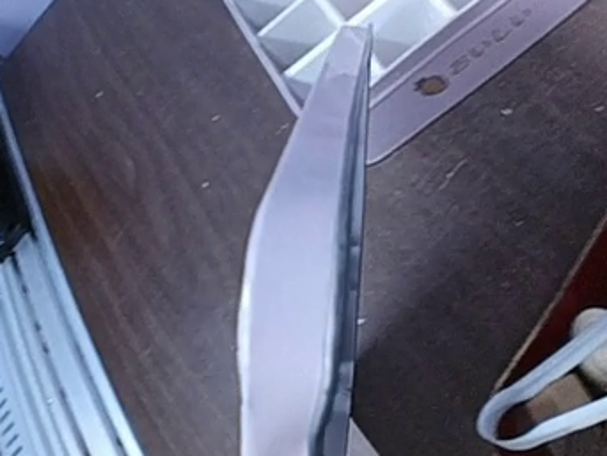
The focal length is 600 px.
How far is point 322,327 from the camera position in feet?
0.230

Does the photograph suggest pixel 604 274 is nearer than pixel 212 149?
Yes

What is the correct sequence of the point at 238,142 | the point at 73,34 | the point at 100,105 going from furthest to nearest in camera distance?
the point at 73,34 → the point at 100,105 → the point at 238,142

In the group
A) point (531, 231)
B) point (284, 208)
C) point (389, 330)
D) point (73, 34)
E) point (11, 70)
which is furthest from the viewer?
point (11, 70)

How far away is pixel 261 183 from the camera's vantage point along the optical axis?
1.191 ft

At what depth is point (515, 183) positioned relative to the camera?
0.933 feet

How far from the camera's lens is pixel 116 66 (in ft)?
1.585

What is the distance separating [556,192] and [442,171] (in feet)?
0.201

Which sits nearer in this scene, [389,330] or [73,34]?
[389,330]

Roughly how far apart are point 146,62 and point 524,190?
31.8 cm

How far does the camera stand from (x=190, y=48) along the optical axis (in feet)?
1.437

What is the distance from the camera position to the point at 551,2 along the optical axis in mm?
277

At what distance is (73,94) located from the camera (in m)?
0.503

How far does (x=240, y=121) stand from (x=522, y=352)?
0.235 m

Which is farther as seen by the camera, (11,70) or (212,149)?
(11,70)

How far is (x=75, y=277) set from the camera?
424 mm

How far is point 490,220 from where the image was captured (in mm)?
285

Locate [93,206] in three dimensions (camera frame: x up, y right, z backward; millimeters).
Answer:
(15, -159, -438)

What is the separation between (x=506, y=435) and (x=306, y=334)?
195 mm

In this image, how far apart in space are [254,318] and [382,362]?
9.03 inches

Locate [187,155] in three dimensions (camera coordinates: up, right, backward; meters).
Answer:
(0.049, -0.079, -0.404)

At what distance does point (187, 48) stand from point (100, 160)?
0.364 feet

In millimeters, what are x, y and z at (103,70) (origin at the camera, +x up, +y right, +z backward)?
(136, -173, -490)
